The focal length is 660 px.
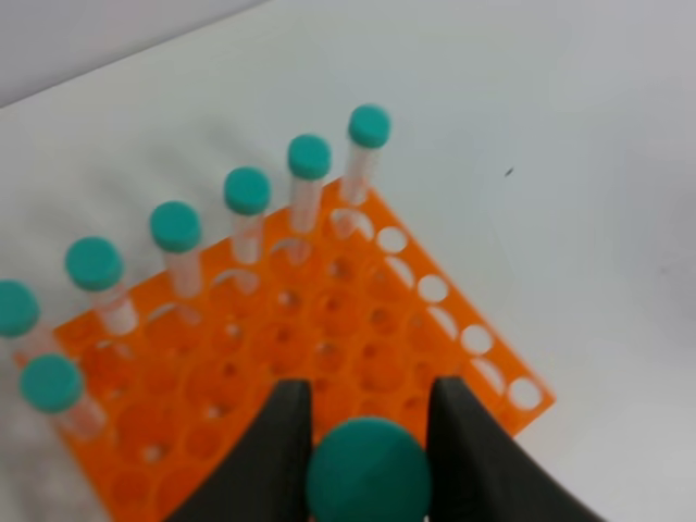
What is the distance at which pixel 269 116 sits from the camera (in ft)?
1.513

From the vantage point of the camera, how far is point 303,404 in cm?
11.2

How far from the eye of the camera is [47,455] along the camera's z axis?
0.283 metres

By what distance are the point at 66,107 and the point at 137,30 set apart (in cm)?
6.9

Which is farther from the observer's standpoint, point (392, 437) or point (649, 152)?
point (649, 152)

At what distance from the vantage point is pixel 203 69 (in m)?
0.465

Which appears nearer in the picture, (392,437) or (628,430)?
(392,437)

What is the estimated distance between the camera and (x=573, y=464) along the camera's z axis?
38.0cm

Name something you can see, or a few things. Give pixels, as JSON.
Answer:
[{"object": "test tube", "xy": [369, 473]}]

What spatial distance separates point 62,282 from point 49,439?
11.6 centimetres

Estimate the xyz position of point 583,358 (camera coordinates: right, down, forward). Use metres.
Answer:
(0.144, 0.059, 0.417)

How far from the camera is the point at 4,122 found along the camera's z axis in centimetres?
42.2

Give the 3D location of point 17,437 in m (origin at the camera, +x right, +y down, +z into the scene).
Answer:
(-0.144, 0.074, 0.284)

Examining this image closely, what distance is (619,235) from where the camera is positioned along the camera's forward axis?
470 mm

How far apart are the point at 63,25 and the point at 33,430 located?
25.5 centimetres

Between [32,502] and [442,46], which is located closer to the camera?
[32,502]

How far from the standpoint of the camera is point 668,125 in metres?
0.529

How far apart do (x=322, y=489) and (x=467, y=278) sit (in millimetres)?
335
